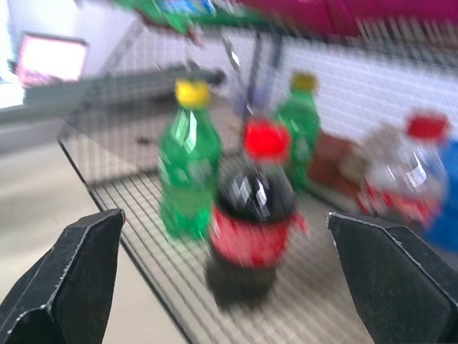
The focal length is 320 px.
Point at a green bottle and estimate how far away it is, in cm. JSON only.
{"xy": [191, 145], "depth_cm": 28.7}
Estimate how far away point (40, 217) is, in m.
0.346
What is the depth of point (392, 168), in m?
0.277
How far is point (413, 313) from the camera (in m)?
0.066
